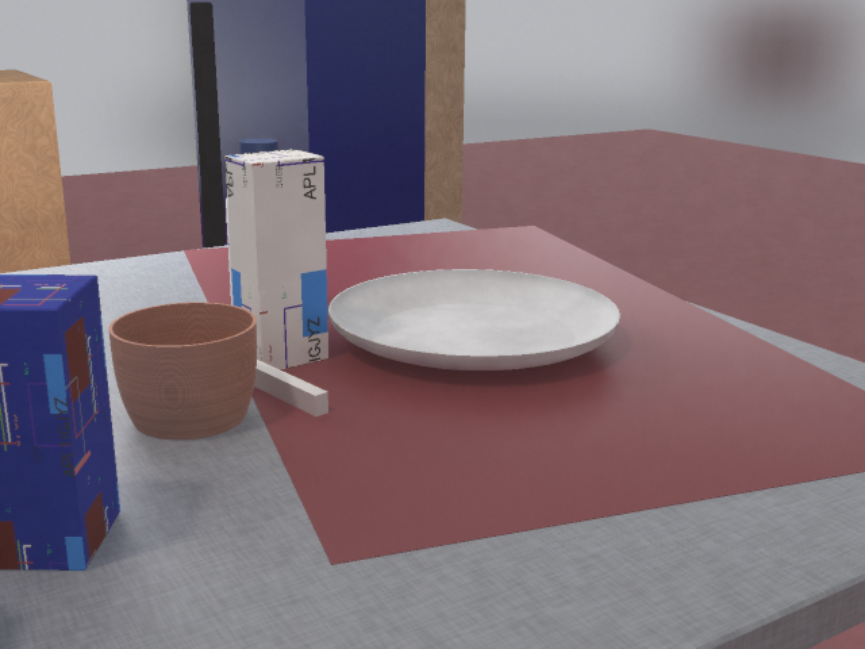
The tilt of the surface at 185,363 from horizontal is 89 deg.
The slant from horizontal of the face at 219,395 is 82 deg.
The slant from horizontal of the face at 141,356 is 89 deg.
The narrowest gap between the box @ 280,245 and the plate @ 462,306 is 0.8 cm.
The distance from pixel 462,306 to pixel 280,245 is 22.2 cm.
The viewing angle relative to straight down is 72 deg.
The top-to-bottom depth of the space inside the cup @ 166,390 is 6.0 cm.
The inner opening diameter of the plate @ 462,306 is 23.0 cm.
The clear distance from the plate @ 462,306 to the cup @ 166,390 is 9.4 cm.
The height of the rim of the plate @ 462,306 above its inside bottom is 2.3 cm.
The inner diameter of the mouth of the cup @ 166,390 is 8.7 cm.
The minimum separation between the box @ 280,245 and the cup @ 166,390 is 4.0 cm.
